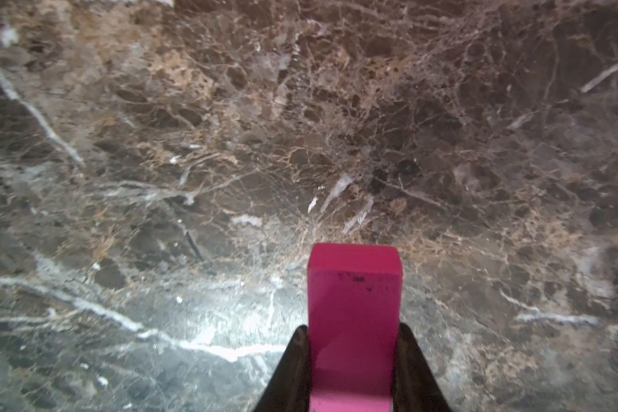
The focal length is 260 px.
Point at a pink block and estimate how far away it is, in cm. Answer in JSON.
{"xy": [353, 273], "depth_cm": 7.8}
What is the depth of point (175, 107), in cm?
13.2
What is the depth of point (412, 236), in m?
0.14
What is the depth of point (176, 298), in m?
0.15
